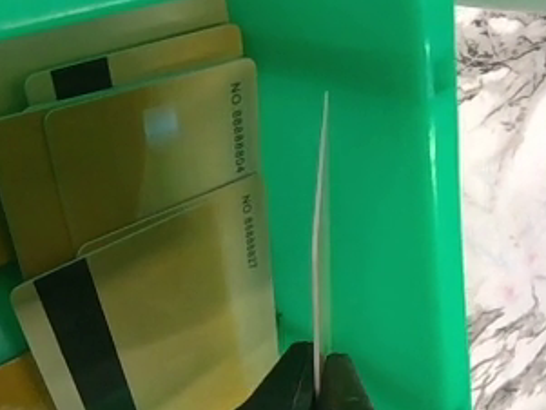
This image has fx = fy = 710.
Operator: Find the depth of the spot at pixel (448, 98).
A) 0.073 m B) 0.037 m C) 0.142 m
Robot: C) 0.142 m
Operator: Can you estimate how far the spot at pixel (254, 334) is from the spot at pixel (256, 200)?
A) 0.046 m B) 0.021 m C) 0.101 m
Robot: A) 0.046 m
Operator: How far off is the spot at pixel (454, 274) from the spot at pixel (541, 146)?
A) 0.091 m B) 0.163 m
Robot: B) 0.163 m
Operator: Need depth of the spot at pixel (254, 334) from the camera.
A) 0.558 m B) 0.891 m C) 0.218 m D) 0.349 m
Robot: C) 0.218 m
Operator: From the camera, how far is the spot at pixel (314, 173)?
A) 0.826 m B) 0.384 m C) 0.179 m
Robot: C) 0.179 m
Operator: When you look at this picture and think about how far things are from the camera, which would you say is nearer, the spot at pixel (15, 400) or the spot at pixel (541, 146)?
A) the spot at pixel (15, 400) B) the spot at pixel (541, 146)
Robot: A) the spot at pixel (15, 400)
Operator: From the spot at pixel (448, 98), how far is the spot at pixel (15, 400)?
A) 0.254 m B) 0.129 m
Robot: B) 0.129 m
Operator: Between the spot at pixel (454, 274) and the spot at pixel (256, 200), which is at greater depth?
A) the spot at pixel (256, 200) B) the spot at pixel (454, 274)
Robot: A) the spot at pixel (256, 200)
